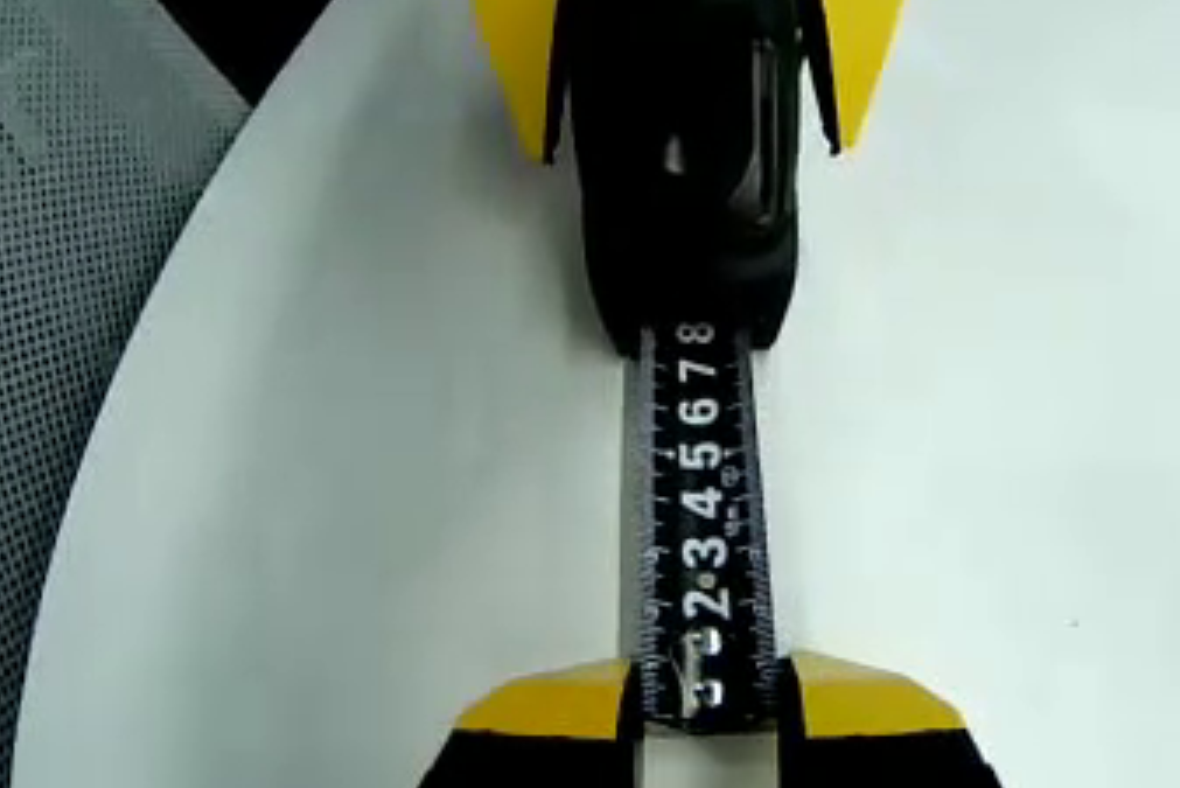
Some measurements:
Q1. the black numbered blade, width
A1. 2.3 cm

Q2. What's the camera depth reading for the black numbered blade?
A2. 12.4 cm

